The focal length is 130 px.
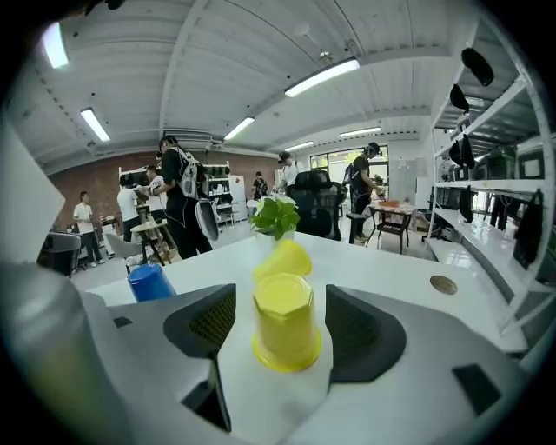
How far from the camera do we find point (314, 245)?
1.194 ft

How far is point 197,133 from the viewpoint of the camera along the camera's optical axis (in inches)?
110.90

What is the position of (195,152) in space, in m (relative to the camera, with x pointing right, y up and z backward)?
(-2.568, 2.142, -3.346)

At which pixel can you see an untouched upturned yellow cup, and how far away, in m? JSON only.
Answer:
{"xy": [285, 318], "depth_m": 0.074}

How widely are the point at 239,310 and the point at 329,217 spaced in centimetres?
110.6

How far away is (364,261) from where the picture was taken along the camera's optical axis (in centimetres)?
25.8

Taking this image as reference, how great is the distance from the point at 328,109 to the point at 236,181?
3.318 metres

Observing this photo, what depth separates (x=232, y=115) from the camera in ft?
8.306

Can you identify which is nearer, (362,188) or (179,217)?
(179,217)

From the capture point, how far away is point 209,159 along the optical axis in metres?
3.676

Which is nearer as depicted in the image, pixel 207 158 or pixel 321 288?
pixel 321 288

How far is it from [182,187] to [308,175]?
3.908 ft

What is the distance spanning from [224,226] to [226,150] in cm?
253.4

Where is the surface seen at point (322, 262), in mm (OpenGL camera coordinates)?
(97, -88, -279)

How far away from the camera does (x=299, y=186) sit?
3.924ft

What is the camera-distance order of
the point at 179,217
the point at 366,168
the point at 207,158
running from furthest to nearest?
the point at 207,158 → the point at 366,168 → the point at 179,217

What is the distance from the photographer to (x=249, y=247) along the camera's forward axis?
0.372 m

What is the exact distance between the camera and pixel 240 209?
4201 mm
